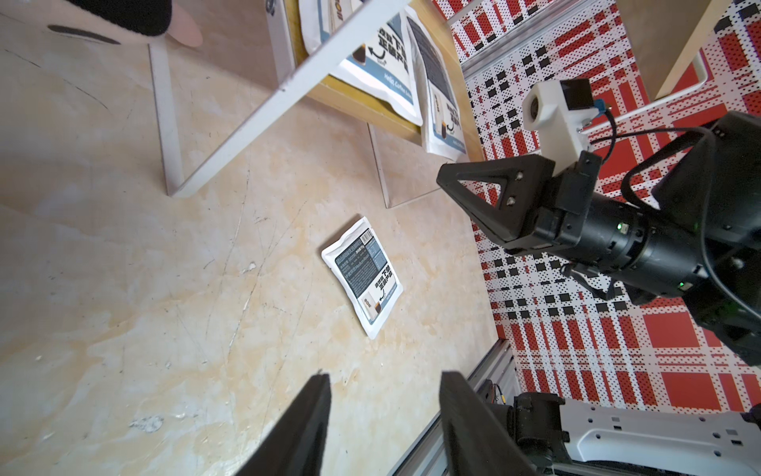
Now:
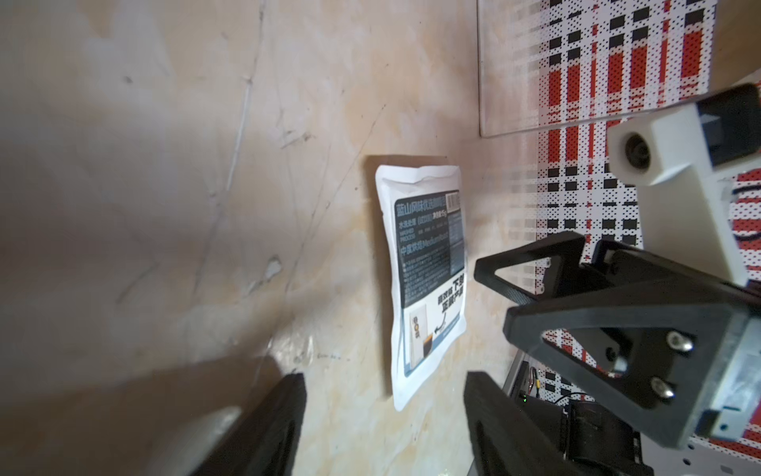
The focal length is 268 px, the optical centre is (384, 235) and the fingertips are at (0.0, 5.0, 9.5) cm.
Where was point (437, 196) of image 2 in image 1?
[355, 242]
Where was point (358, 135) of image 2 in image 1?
[291, 215]
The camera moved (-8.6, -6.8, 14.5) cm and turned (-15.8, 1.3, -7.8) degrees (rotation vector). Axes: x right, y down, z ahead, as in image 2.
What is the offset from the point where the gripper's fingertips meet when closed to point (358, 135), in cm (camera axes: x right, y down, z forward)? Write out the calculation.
In image 1: (291, 215)
Lens distortion: small
Without the rotation = (291, 215) rotated by (15.8, -1.3, 7.8) degrees = (287, 122)
Disparity in x = 287 − 358 = -71 px
Pixels from centre = 287 − 384 = -97 px
Depth = (focal length × move right − pixels from centre × move ahead) / disparity = (268 × (-8.6) − (-97) × 14.5) / (-71) = (-2304.8 − (-1406.5)) / (-71) = -898.3 / (-71) = 12.7 cm
Right of the camera ≈ -1.2 cm
Down from the camera ≈ -4.5 cm
Offset = (right, down, depth) − fingertips = (-1.2, -4.5, 12.7) − (0.0, 5.0, 9.5) = (-1.2, -9.5, 3.2) cm
Would closing now pinch that exact spot? no
